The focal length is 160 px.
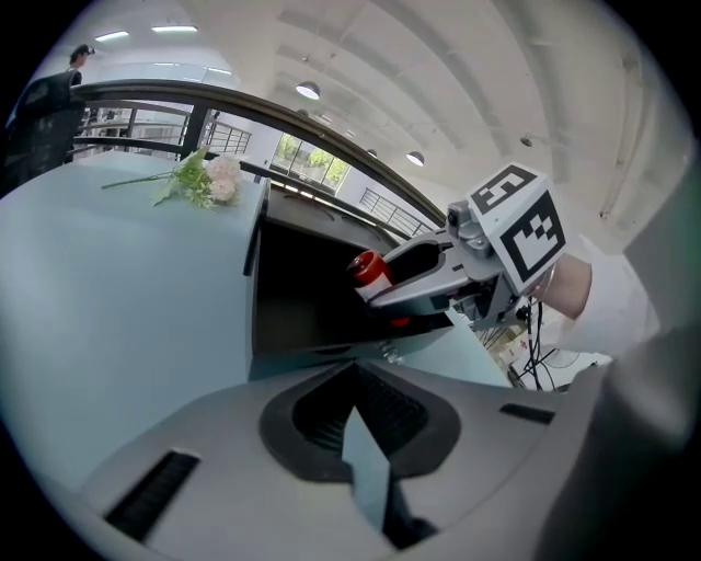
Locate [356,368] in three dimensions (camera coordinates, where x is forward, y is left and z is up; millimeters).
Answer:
(97, -3, -57)

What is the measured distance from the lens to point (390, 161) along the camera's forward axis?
5.063 metres

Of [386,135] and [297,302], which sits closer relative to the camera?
[297,302]

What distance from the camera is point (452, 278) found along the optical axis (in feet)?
0.398

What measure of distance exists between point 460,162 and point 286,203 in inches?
223.64

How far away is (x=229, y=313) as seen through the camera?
12.6 cm

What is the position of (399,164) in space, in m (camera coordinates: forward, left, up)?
(4.992, -1.692, 4.028)

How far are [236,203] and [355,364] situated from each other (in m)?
0.354

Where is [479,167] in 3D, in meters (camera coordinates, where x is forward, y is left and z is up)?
(3.280, -3.473, 3.052)

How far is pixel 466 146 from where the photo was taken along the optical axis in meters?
3.289

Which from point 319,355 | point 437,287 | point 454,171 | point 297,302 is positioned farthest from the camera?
point 454,171

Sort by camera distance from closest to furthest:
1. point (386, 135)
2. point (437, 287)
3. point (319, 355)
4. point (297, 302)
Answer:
point (319, 355), point (437, 287), point (297, 302), point (386, 135)

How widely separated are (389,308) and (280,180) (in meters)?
0.641

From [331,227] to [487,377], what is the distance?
424mm

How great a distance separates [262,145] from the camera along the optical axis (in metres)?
4.055

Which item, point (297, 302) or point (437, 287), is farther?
point (297, 302)

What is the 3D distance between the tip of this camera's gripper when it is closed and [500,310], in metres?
0.131

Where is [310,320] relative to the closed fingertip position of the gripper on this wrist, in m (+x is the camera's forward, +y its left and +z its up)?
(0.067, 0.053, 0.008)

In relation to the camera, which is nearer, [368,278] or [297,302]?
[368,278]

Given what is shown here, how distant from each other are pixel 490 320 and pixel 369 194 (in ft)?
20.936

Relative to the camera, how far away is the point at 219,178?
8.10 inches

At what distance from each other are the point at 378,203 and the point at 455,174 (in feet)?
8.931

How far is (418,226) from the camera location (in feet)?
17.417

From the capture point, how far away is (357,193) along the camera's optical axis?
5616mm

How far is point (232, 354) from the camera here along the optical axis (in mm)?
103

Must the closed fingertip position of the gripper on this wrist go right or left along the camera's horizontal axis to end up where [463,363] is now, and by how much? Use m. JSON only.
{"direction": "right", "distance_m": 0.206}

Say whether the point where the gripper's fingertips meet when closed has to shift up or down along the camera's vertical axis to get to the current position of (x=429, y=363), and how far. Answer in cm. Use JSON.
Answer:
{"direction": "down", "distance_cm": 6.9}
